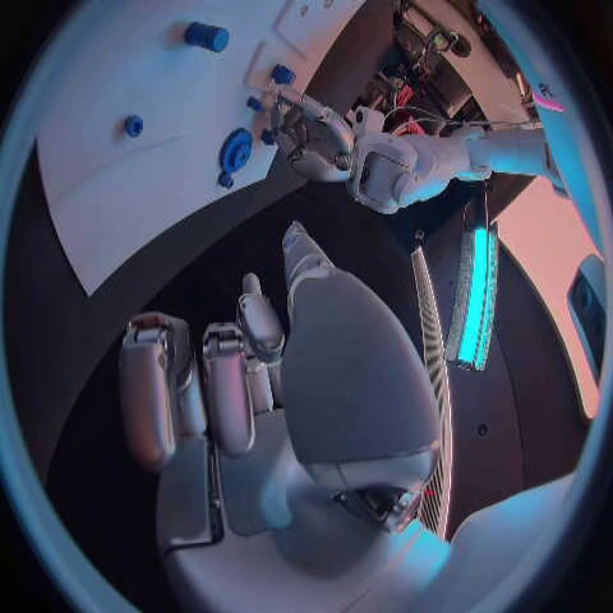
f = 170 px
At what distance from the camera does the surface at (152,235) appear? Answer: roughly 17.6 centimeters
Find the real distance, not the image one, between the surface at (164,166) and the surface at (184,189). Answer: roughly 5.4 centimeters
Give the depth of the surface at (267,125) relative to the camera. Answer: roughly 24.0 centimeters
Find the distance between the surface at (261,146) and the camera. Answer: roughly 27.2 centimeters
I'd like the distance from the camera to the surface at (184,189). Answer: roughly 18.4 centimeters
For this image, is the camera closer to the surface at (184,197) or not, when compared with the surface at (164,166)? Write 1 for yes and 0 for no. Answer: 0
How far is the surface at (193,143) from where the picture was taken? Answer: roughly 14.6 centimeters
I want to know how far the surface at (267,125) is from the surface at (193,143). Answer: roughly 15.5 centimeters
